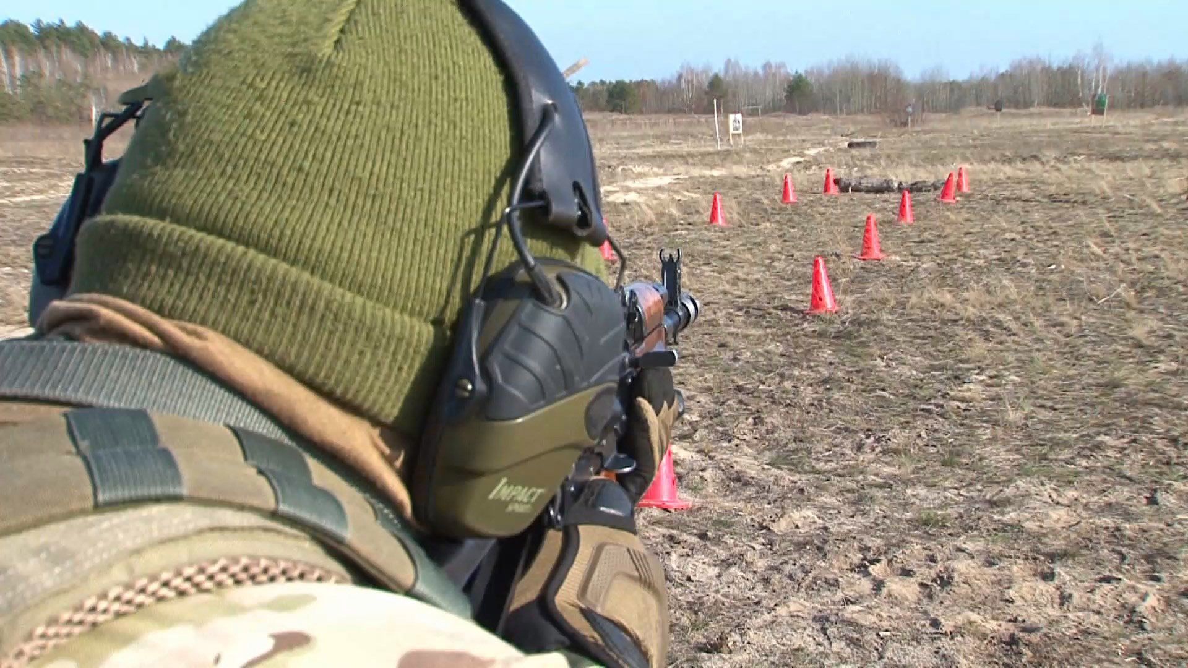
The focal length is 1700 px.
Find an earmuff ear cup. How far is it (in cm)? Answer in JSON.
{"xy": [520, 403], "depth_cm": 62.7}
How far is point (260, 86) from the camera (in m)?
0.61
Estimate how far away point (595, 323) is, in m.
0.66
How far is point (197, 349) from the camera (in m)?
0.58
